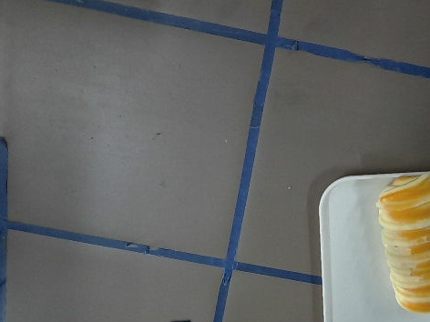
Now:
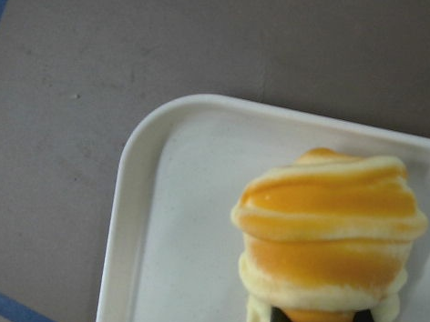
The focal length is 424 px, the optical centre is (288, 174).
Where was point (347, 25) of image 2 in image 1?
[395, 140]
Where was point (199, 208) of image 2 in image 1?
[347, 219]
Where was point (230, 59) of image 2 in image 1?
[351, 160]
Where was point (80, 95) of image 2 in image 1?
[292, 185]
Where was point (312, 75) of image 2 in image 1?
[384, 160]
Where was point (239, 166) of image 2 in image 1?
[361, 200]
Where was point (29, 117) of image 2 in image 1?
[271, 197]
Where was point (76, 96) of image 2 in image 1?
[290, 185]
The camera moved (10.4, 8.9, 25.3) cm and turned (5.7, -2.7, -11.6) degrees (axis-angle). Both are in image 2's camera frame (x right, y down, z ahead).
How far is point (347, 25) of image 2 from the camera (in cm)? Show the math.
Match in image 1: (395, 140)
Lens distortion: small
With the camera's turn undone = (395, 140) rotated by (-5.7, 2.7, 11.6) degrees = (417, 206)
Disparity in y = 206 - 25 = 181 px
Pixels from centre = 206 - 174 = 32 px
Depth = (focal length * move down - pixels from centre * move ahead) / disparity = (424 * 8.9 - 32 * 25.3) / 181 = (3773.6 - 809.6) / 181 = 2964 / 181 = 16.4 cm
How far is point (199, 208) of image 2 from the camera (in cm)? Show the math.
Match in image 1: (347, 219)
Lens distortion: small
With the camera's turn undone = (347, 219) rotated by (-5.7, 2.7, 11.6) degrees = (354, 276)
Disparity in x = 354 - 199 = 155 px
Pixels from centre = 354 - 288 = 66 px
Depth = (focal length * move right - pixels from centre * move ahead) / disparity = (424 * 10.4 - 66 * 25.3) / 155 = (4409.6 - 1669.8) / 155 = 2739.8 / 155 = 17.7 cm
